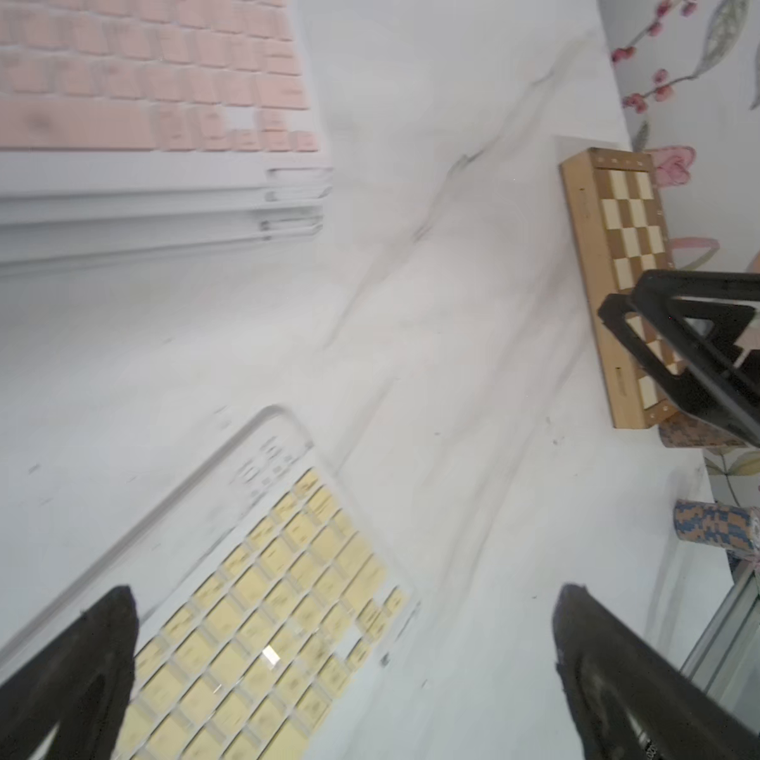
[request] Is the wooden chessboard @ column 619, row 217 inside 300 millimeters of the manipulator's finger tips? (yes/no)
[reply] No
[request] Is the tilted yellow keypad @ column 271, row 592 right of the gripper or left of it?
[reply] Left
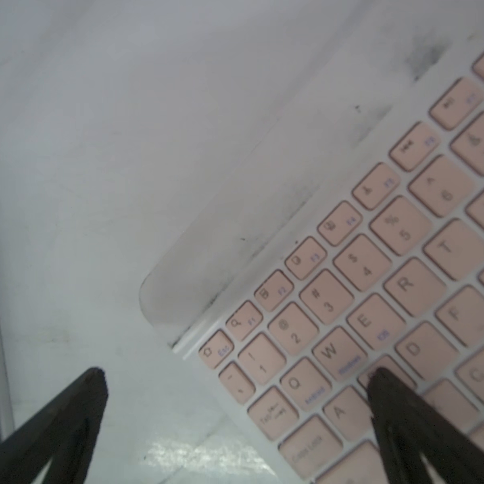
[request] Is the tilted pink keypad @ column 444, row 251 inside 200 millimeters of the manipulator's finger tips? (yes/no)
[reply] Yes
